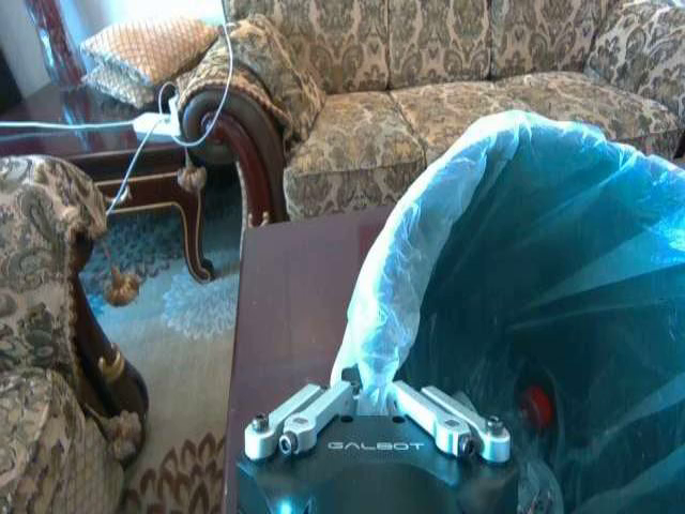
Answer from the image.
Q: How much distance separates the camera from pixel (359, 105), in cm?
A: 153.0
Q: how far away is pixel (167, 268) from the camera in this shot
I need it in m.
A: 1.610
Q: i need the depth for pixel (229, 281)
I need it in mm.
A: 1515
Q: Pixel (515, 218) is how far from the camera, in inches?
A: 10.7
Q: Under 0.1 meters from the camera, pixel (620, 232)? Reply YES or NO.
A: NO
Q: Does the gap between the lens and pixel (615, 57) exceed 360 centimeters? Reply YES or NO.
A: NO
